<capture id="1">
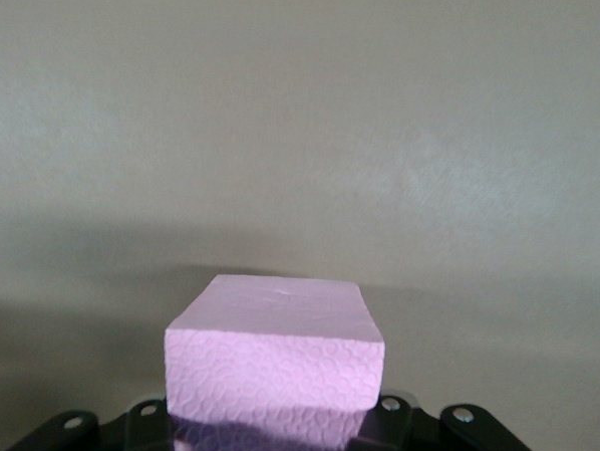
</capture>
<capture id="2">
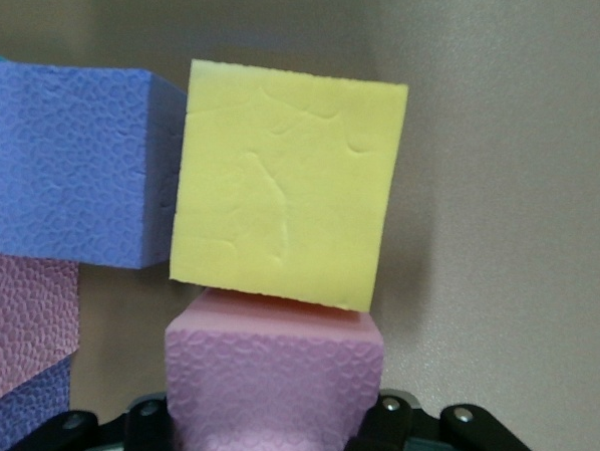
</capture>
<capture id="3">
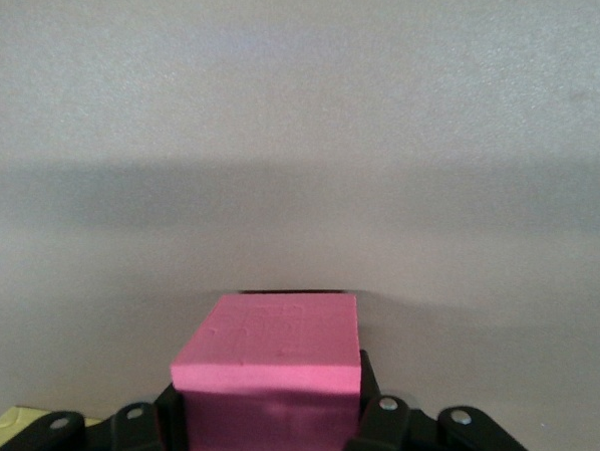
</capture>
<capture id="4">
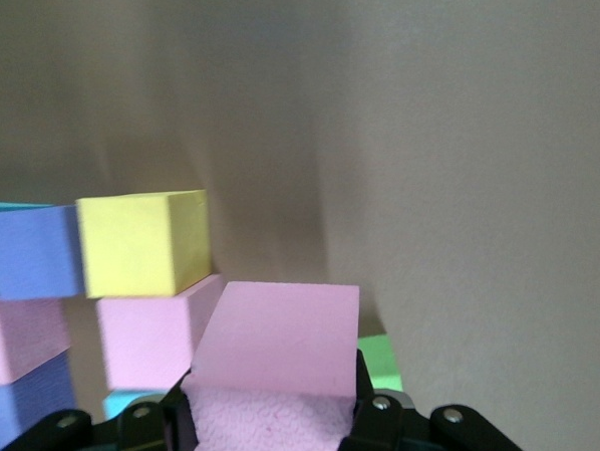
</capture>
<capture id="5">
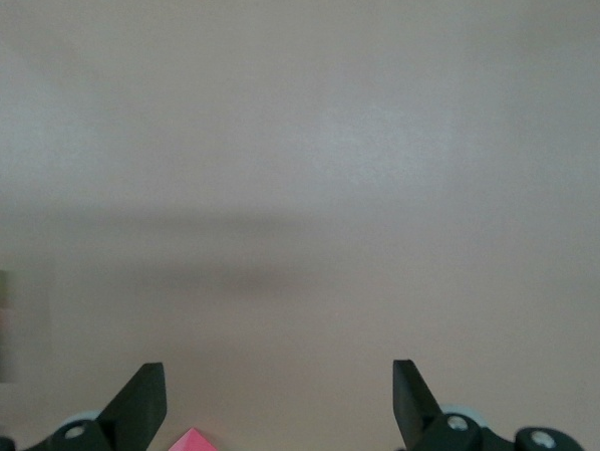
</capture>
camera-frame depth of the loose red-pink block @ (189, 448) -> 0.609 m
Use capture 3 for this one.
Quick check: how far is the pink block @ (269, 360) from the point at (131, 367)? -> 0.122 m
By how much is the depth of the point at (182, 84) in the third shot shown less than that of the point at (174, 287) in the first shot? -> 0.070 m
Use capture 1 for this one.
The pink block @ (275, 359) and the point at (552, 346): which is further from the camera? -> The point at (552, 346)
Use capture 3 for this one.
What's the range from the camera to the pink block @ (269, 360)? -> 0.115 m
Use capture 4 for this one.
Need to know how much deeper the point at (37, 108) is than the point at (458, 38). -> 0.054 m
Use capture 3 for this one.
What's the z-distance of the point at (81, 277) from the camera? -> 0.194 m
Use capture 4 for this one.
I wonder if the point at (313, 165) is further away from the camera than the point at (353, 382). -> Yes
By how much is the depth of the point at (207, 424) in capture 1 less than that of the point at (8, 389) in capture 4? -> 0.162 m
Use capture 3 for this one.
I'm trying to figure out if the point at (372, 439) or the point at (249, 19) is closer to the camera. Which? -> The point at (372, 439)
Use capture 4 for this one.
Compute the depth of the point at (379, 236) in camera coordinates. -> 0.274 m
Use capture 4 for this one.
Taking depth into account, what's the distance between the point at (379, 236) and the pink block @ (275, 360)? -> 0.162 m
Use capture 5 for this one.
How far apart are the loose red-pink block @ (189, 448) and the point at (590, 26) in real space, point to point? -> 0.876 m
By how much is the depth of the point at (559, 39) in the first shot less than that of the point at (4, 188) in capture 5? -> 0.366 m
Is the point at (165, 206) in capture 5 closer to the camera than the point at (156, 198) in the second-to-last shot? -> No
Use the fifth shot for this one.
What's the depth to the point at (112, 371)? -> 0.637 m
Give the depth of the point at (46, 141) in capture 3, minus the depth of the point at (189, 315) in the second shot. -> 0.069 m
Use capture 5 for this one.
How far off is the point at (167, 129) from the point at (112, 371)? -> 0.402 m
